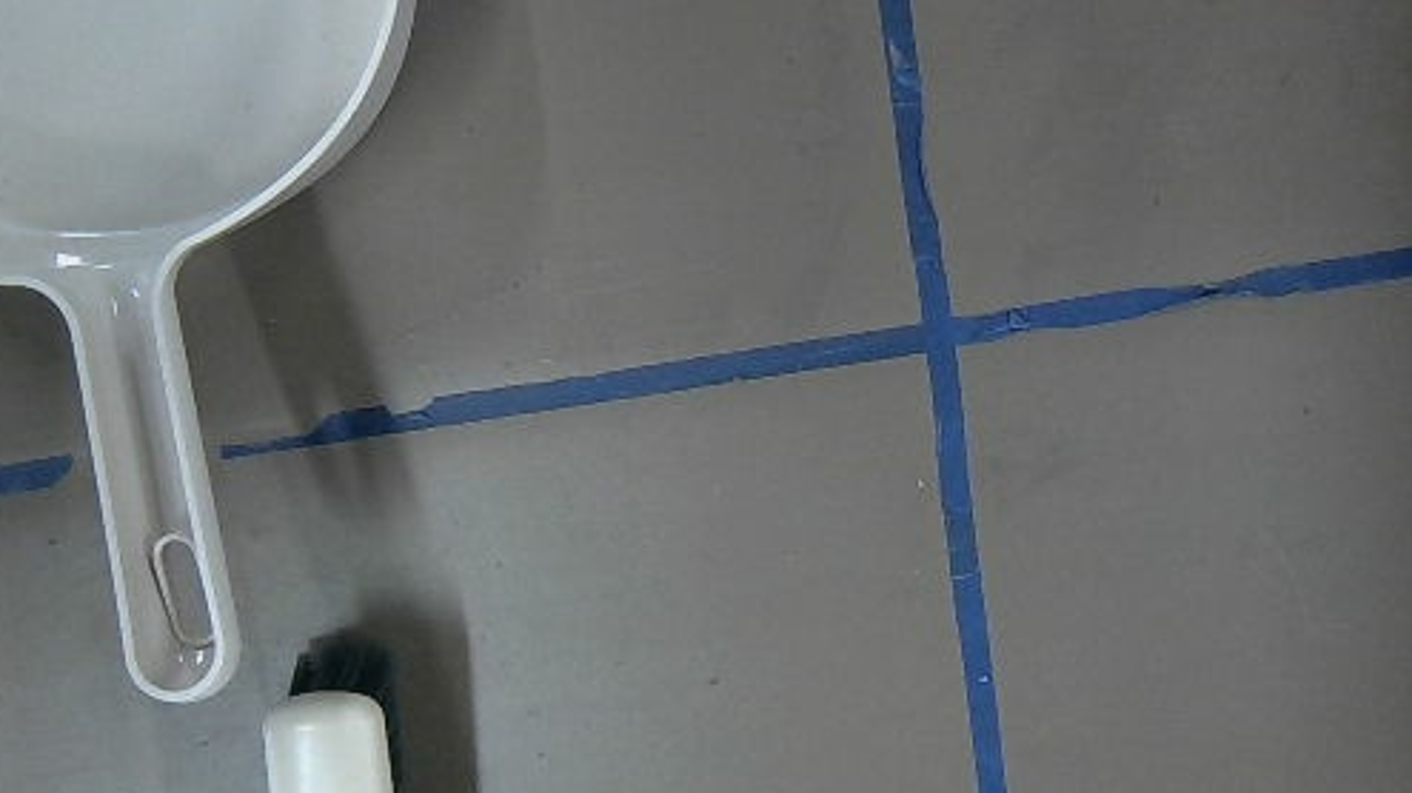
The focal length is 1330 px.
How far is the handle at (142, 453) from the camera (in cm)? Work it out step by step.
Real size ≈ 13.1 cm
Endpoints: (109, 270), (187, 700)
Apparent size = sqrt((187 - 109)^2 + (700 - 270)^2) = 437 px
Depth = focal length * real size / apparent size = 1330 * 13.1 / 437 = 39.9 cm
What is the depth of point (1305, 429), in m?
0.456
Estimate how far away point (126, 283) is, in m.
0.397
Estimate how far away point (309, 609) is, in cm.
46.9
